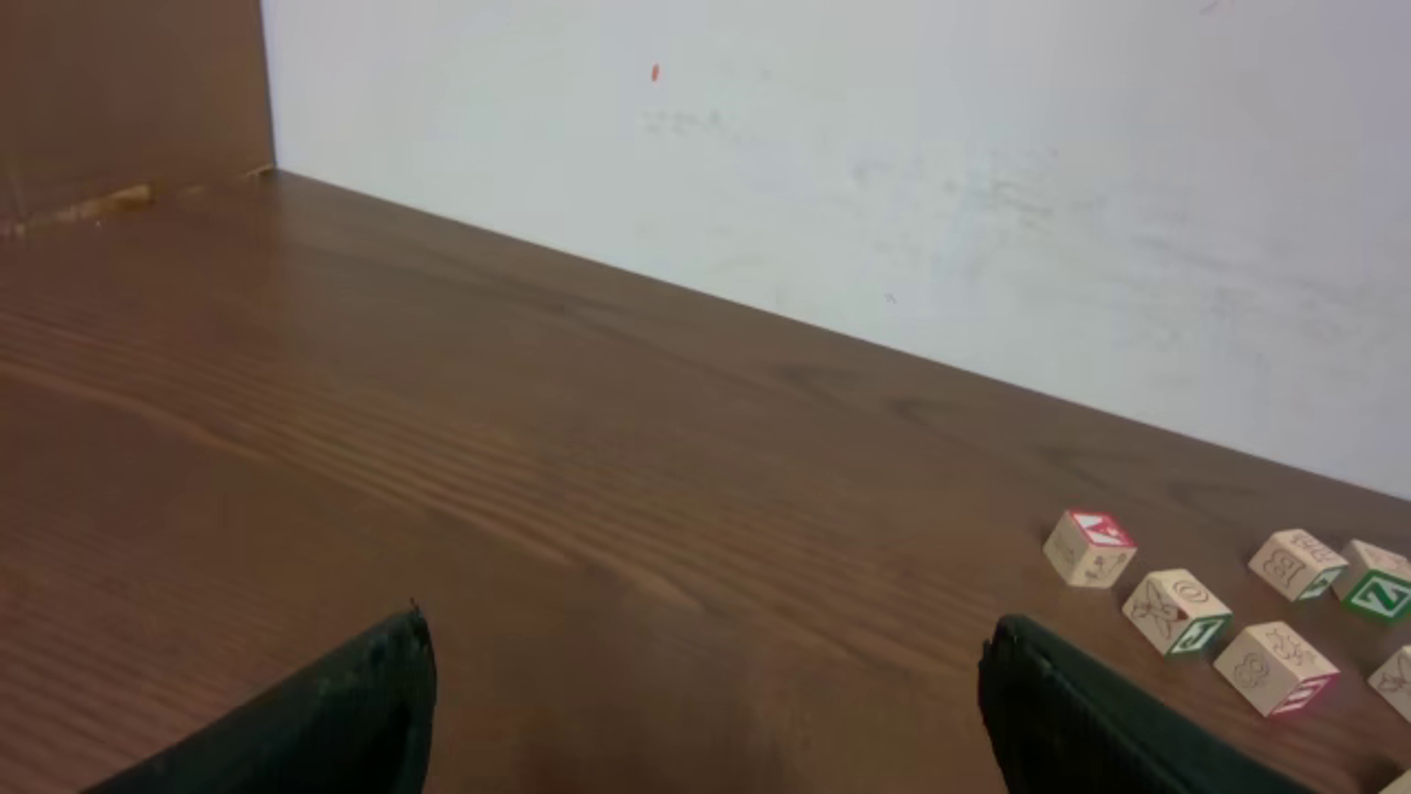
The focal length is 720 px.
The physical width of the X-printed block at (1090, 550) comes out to 42mm.
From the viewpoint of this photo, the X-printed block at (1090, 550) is 383mm away.
